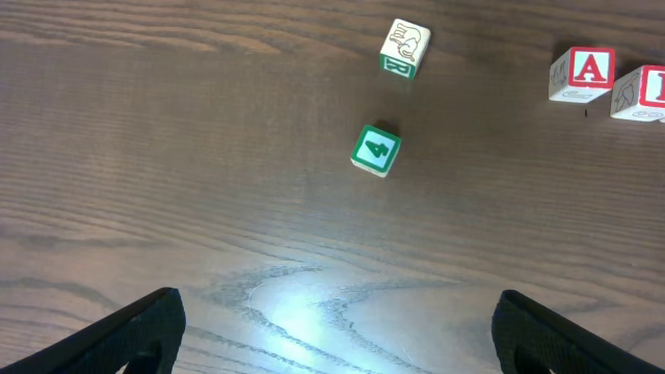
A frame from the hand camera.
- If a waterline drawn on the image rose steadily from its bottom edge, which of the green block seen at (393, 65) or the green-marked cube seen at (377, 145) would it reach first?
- The green-marked cube
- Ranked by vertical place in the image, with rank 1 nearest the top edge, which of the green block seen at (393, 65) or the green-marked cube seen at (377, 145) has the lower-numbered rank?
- The green block
